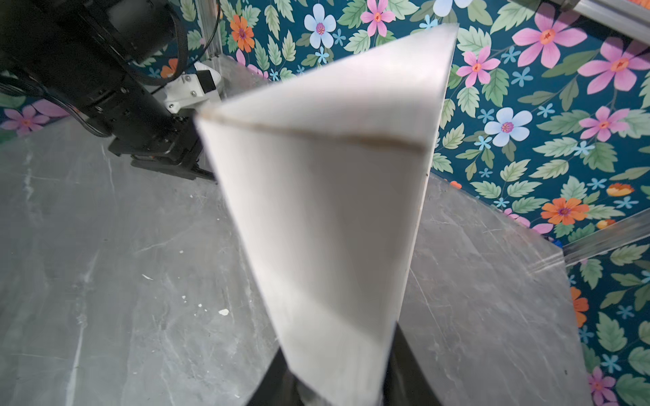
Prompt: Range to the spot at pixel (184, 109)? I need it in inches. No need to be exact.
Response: 12 inches

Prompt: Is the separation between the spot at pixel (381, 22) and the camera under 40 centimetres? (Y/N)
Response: N

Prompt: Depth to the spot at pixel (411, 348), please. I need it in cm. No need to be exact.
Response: 7 centimetres

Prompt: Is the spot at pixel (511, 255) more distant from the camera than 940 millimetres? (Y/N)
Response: N

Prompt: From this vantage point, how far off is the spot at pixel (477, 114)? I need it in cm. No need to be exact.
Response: 52 centimetres

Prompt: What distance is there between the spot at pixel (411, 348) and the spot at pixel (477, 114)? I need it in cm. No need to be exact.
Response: 58 centimetres

